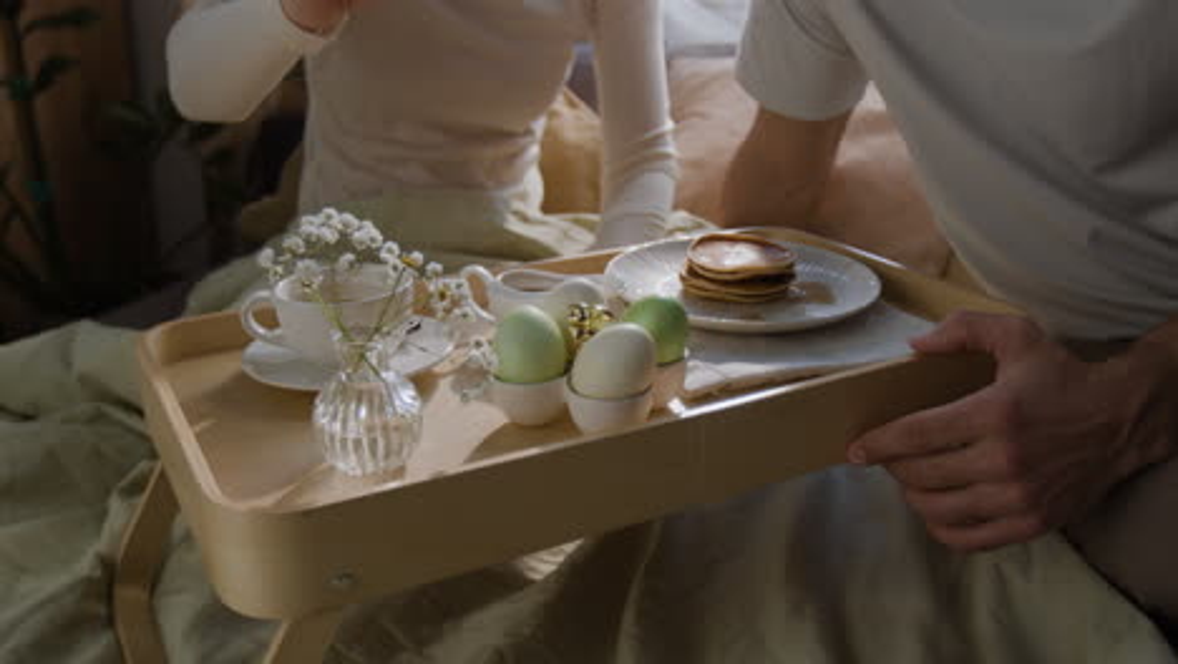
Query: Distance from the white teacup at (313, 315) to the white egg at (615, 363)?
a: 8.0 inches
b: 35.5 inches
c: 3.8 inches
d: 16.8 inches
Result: a
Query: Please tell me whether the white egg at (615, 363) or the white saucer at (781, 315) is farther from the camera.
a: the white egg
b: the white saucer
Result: b
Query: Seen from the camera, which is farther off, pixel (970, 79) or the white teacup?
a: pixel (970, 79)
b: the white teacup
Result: a
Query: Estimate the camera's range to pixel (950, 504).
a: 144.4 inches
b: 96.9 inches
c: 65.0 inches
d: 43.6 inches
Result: d
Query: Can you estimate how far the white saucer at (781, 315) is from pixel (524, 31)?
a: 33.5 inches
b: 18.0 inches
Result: b
